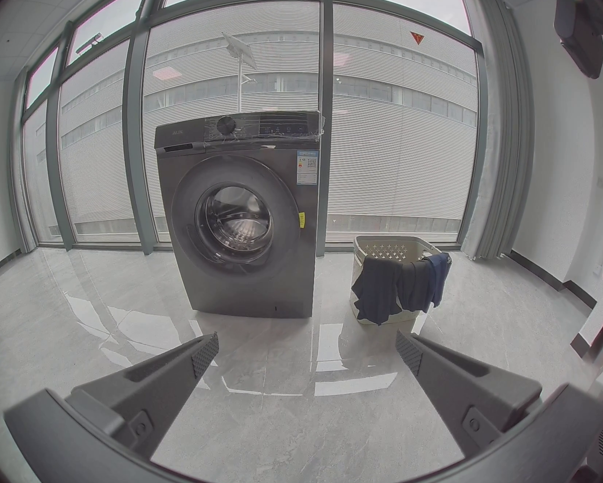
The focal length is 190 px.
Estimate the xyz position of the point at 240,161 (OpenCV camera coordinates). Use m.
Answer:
(-0.196, -0.257, 0.568)

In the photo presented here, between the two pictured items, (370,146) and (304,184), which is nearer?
(304,184)

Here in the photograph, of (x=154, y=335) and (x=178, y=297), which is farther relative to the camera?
(x=178, y=297)

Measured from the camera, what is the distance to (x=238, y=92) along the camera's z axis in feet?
3.487

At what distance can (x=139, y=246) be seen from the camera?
1.442 m

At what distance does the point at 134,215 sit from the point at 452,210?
2.829 m

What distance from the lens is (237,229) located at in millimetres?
721

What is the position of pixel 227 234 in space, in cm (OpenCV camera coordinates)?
(-30.1, -2.9, 73.9)

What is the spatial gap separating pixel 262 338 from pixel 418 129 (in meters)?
1.763

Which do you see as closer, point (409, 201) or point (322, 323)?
point (322, 323)

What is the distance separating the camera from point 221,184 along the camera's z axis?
0.603 metres

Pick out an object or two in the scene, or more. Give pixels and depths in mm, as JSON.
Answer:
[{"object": "machine", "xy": [245, 217], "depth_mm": 688}]

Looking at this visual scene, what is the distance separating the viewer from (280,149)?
0.553 m

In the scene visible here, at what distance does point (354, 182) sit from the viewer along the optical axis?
1381 millimetres

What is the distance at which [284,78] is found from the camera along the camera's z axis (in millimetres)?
1039

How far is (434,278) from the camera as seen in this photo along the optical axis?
0.639 m

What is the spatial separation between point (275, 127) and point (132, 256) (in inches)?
67.81

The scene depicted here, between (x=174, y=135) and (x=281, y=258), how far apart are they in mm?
591
